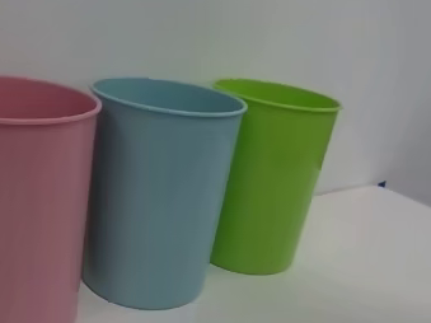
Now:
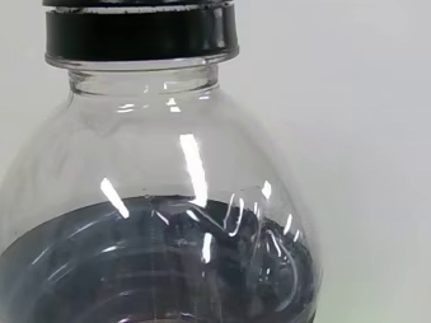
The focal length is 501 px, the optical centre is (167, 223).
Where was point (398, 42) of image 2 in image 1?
out of view
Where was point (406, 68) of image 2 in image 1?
out of view
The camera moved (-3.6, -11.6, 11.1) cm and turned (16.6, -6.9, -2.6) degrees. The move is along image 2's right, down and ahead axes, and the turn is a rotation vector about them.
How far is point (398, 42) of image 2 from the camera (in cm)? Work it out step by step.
In image 1: out of view, so can't triangulate
Estimated depth ≈ 50.3 cm
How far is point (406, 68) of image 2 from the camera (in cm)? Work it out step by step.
In image 1: out of view, so can't triangulate
Estimated depth ≈ 51.7 cm
